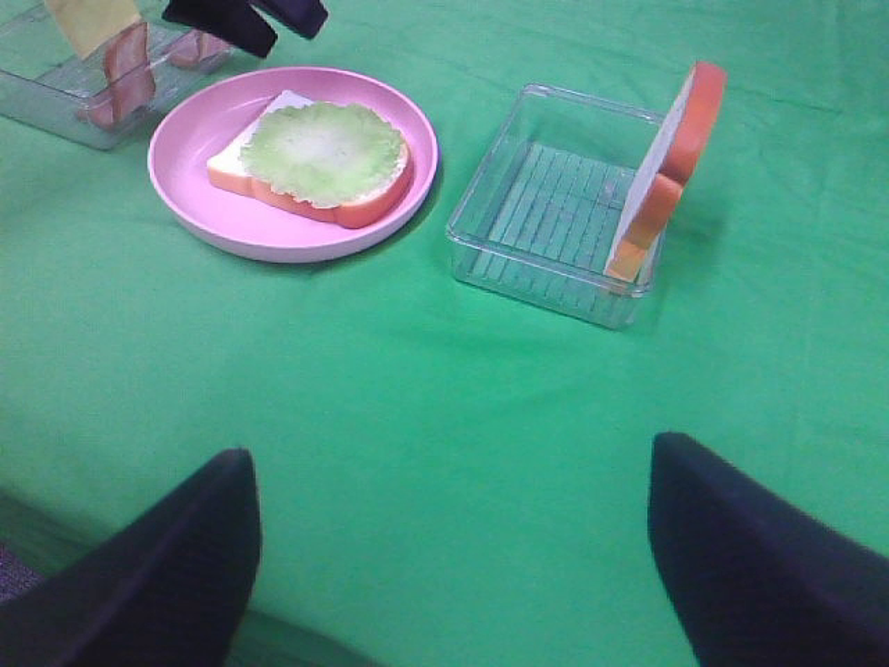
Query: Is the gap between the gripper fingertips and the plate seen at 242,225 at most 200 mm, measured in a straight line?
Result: no
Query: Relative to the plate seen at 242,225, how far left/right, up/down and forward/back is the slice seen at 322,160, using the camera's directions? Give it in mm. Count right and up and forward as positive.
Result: [+55, +48, +8]
